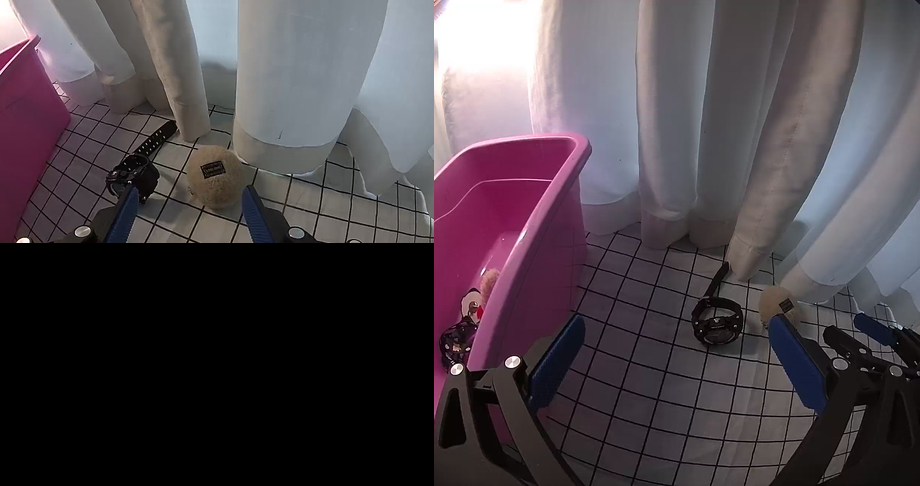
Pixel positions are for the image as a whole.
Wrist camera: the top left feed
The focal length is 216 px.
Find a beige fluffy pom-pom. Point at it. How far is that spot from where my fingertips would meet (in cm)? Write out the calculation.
Where the fingertips would meet: at (191, 199), depth ≈ 12.9 cm
Beige fluffy pom-pom: at (216, 177), depth ≈ 22.1 cm
Forward = object depth − fingertip depth = 22.1 − 12.9 = 9.2 cm
Right of the fingertips ≈ 2.6 cm
Down from the fingertips ≈ 0.1 cm
Total distance = √(forward² + right² + down²) = √(9.2² + 2.6² + 0.1²) = 9.6 cm
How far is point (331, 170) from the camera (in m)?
0.24
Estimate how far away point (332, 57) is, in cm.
12.7
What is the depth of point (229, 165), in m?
0.23
